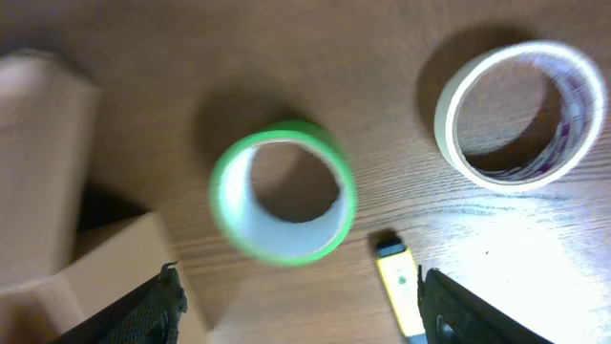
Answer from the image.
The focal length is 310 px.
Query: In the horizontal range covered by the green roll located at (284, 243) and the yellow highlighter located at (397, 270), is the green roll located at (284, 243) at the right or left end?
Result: left
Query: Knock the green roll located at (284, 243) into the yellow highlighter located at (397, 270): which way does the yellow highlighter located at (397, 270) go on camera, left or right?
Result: right
